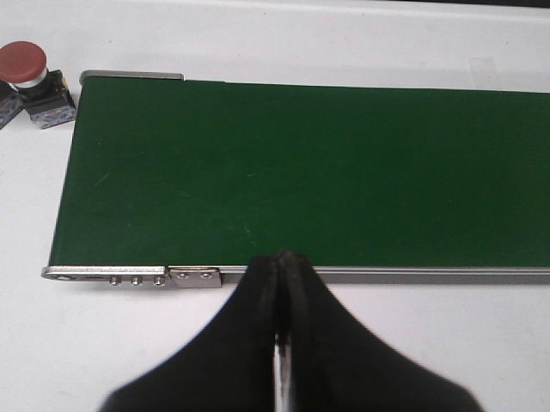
(1) What's the camera's distance to point (32, 357)? I need it in cm. Use a full sentence.
Solution: Along the camera's viewing axis, point (32, 357) is 31.4 centimetres out.
(2) What's the camera's distance to point (110, 265)? I need it in cm. Use a full sentence.
Solution: Along the camera's viewing axis, point (110, 265) is 27.7 centimetres out.
(3) What's the camera's distance to point (349, 69)? I need it in cm. Use a full sentence.
Solution: Along the camera's viewing axis, point (349, 69) is 43.8 centimetres out.
(4) What's the camera's distance to point (170, 111)? I need it in cm. Use a full sentence.
Solution: Along the camera's viewing axis, point (170, 111) is 32.6 centimetres out.
(5) What's the camera's distance to point (255, 164)? I need it in cm. Use a full sentence.
Solution: Along the camera's viewing axis, point (255, 164) is 31.4 centimetres out.
(6) What's the camera's distance to point (85, 203)? I need it in cm. Use a full sentence.
Solution: Along the camera's viewing axis, point (85, 203) is 29.2 centimetres out.
